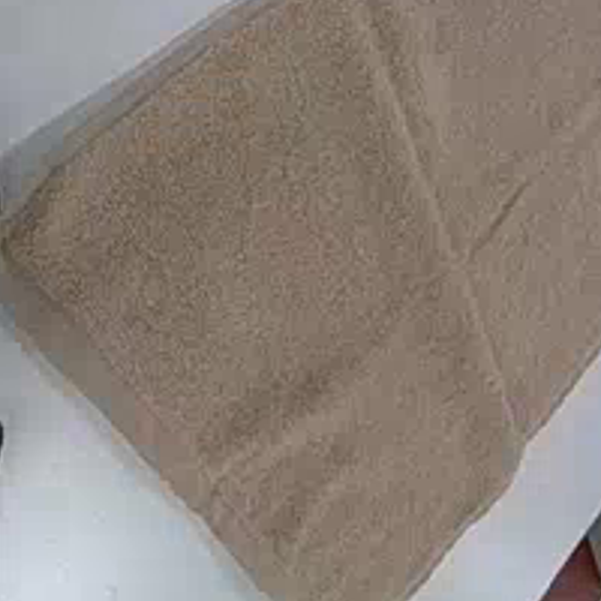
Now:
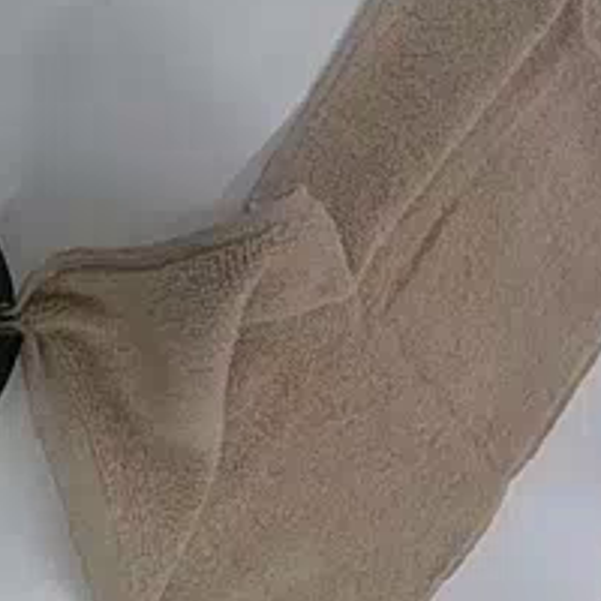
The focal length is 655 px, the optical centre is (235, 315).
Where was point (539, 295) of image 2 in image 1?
[450, 356]
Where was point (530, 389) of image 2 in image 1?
[436, 447]
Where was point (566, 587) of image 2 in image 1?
out of view
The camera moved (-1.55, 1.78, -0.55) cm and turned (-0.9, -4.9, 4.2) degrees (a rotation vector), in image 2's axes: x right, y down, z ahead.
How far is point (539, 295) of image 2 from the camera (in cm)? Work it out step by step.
In image 1: (450, 356)
Lens distortion: small
Corrected for the turn = (450, 356) rotated by (0.9, 4.9, -4.2) degrees = (516, 328)
Shift in y = 328 − 295 = 33 px
Pixels from centre = 328 − 315 = 13 px
Depth = (focal length × move down − pixels from centre × move ahead) / shift = (655 × 1.78 − 13 × (-0.55)) / 33 = (1165.9 − (-7.15)) / 33 = 1173.05 / 33 = 35.5 cm
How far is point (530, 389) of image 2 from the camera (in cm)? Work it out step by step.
In image 1: (436, 447)
Lens distortion: small
Corrected for the turn = (436, 447) rotated by (0.9, 4.9, -4.2) degrees = (508, 423)
Shift in y = 423 − 389 = 34 px
Pixels from centre = 423 − 315 = 108 px
Depth = (focal length × move down − pixels from centre × move ahead) / shift = (655 × 1.78 − 108 × (-0.55)) / 34 = (1165.9 − (-59.4)) / 34 = 1225.3 / 34 = 36.0 cm
